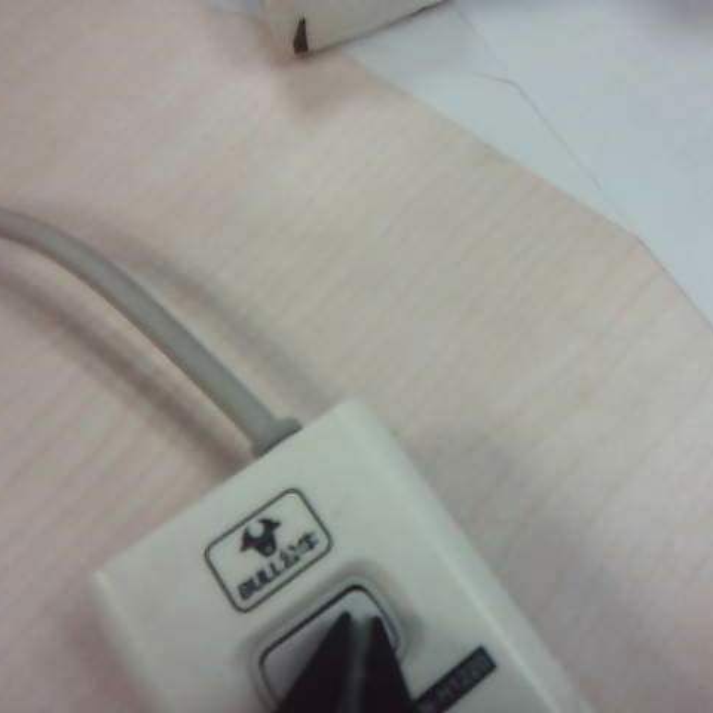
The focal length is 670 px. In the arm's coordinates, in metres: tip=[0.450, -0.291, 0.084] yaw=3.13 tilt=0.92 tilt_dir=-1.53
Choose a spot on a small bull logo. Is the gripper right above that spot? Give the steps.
Small bull logo: at (268, 548)
Going straight down, the gripper lands at: (393, 636)
Gap right in the image: about -0.018 m
Gap up in the image: about 0.012 m
Image right, in the arm's axes = (cos(yaw), sin(yaw)) = (cos(3.13), sin(3.13)) = (-1.000, 0.012)
Image up, in the arm's axes = (-sin(yaw), cos(yaw)) = (-0.012, -1.000)
Move = gap right * image right + gap up * image up = -0.018 * (-1.000, 0.012) + 0.012 * (-0.012, -1.000) = (0.018, -0.012) m
Target = tip + move = (0.450, -0.291) + (0.018, -0.012) = (0.468, -0.303) m
Length of the move = sqrt(0.018^2 + (-0.012)^2) = 0.022 m
Lined up (within 0.02 m)? 0.022 >= 0.02, so no
